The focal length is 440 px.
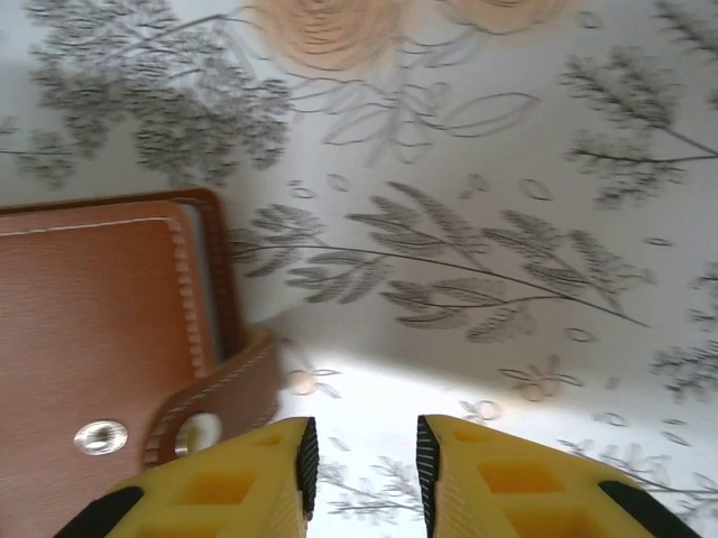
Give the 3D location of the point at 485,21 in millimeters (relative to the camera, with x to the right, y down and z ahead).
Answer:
(28, -56, 98)

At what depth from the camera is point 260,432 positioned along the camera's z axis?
0.265 ft

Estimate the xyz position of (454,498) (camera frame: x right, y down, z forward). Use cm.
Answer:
(1.3, 3.3, 6.2)

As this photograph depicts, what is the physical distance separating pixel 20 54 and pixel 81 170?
37mm

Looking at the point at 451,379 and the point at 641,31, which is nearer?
the point at 641,31

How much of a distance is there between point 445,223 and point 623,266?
0.042 m

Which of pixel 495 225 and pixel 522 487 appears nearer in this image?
pixel 522 487

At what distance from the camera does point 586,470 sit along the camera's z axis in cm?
6.5

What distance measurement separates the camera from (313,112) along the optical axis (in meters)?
0.111

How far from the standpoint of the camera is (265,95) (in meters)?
0.113

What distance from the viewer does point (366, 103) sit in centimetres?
10.7

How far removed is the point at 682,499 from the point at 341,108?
0.129 metres

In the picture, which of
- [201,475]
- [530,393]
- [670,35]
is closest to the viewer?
[201,475]

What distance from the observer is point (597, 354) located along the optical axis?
0.348ft

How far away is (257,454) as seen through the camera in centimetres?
7.2

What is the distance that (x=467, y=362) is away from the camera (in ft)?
0.374

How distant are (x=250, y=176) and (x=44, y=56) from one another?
0.238 feet

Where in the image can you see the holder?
(94,325)
